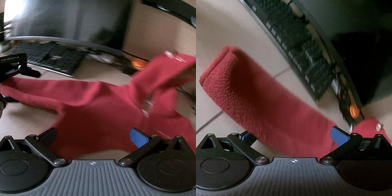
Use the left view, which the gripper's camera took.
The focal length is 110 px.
> What's the camera depth reading for pixel [122, 77], in centimetres? No need to be exact.
43
> What's the camera depth reading for pixel [114, 80], in centimetres? No need to be exact.
40
> What's the camera depth reading for pixel [136, 46], in centimetres? No need to be exact.
40
> What's the camera depth reading for pixel [130, 32], in centimetres? No need to be exact.
37
> What's the camera depth reading for pixel [93, 63], in centimetres? No need to be exact.
47
> What's the camera depth reading for pixel [35, 147], in centimetres? No need to be exact.
7
